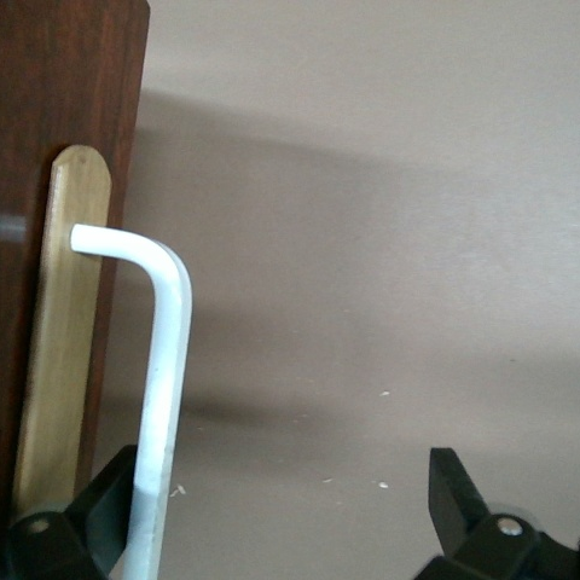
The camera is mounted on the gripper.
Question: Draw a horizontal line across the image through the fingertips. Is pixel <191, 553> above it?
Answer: No

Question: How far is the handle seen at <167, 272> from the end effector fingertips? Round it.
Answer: Approx. 3 inches

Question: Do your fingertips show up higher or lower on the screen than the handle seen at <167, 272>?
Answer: Lower

